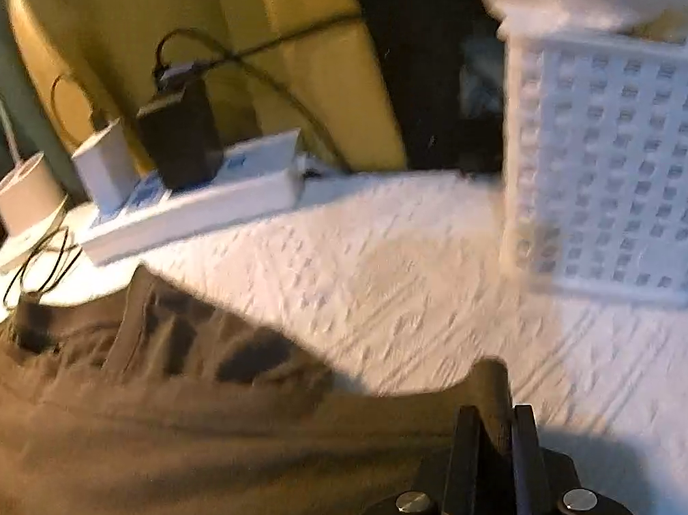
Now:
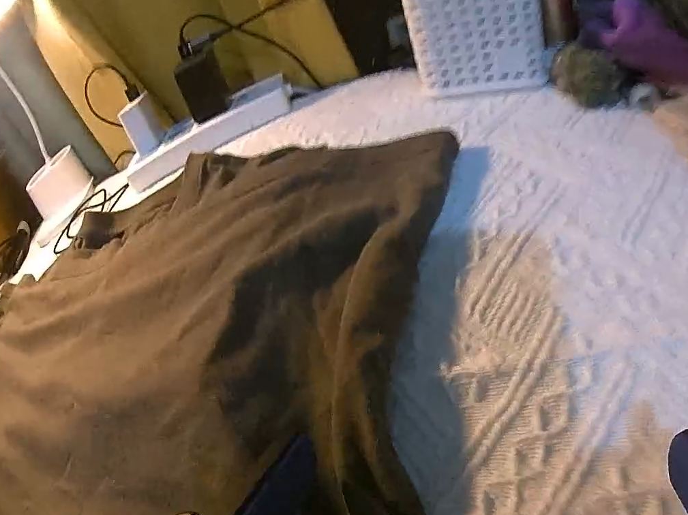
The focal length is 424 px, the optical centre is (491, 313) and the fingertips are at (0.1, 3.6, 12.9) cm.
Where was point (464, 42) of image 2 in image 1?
[601, 212]
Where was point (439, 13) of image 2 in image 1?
[574, 149]
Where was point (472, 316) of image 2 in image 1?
out of view
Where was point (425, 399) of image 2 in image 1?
out of view
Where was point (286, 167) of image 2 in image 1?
[260, 416]
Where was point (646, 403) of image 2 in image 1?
out of view
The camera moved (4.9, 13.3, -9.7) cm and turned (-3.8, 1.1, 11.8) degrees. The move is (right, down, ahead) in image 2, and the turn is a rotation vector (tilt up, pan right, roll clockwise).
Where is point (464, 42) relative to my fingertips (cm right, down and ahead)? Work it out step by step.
Match in image 1: (601, 212)
Lens distortion: too large to triangulate
Depth ~ 25.3 cm
Right of the camera ~ -1.9 cm
Down from the camera ~ -19.1 cm
Offset = (right, down, depth) - fingertips = (-1.9, -19.1, 25.3) - (0.1, 3.6, 12.9) = (-2.0, -22.7, 12.4) cm
Between the fingers? no
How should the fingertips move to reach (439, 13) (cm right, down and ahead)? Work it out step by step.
Match in image 1: (574, 149)
Lens distortion: too large to triangulate
Depth ~ 23.3 cm
Right of the camera ~ -3.5 cm
Down from the camera ~ -20.4 cm
Offset = (right, down, depth) - fingertips = (-3.5, -20.4, 23.3) - (0.1, 3.6, 12.9) = (-3.6, -24.0, 10.4) cm
Between the fingers? no
